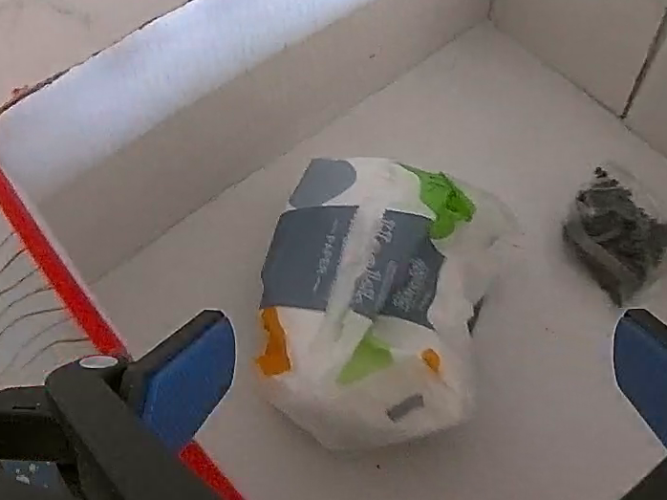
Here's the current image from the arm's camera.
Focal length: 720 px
> Two boxes are each made to snugly fit one item, the small dark bag at 613,230 or the white tissue pack. Which box is made for the small dark bag at 613,230, the bigger box or the smaller box?
the smaller box
> If a label said the white tissue pack is shorter than the small dark bag at 613,230, would the label be inaccurate?
yes
